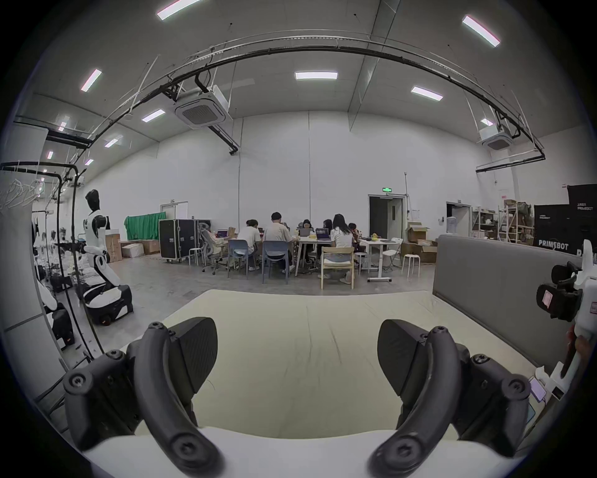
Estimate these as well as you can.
the camera and pixel x=393, y=270 more than 2 metres apart?
Yes
Need depth of pixel x=426, y=135 from the camera. (in metres) Tell me briefly.
Pixel x=426, y=135 sits about 5.44 metres away.
Find the depth of pixel x=239, y=194. (in metres) Tell me briefly.
Its depth is about 6.18 metres.
Need to know if pixel x=346, y=279 is further from the camera than pixel x=260, y=184.
No
How much is the distance from pixel x=346, y=279 to pixel x=239, y=194 (metres)? Tell me briefly.
My estimate is 4.91 metres.
Could you tell me how far apart pixel x=426, y=135 and pixel x=260, y=184 really are (metres)? Tell me briefly.
Best guess: 7.36 metres.
Tell me the distance between pixel x=406, y=154 and pixel x=362, y=224. (in metres) Tell me briefly.
Straight line: 3.46 metres.
Work out how far pixel x=406, y=154 is from the camera's viewpoint. (in metres) Tell me briefly.
Pixel x=406, y=154 sits about 5.63 metres away.
